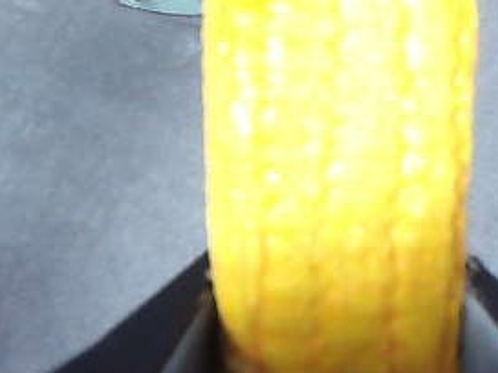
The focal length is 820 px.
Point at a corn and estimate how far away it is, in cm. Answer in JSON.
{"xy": [339, 10], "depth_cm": 9.8}
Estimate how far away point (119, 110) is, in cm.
44.3
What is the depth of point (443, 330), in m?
0.10
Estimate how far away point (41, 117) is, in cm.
44.7
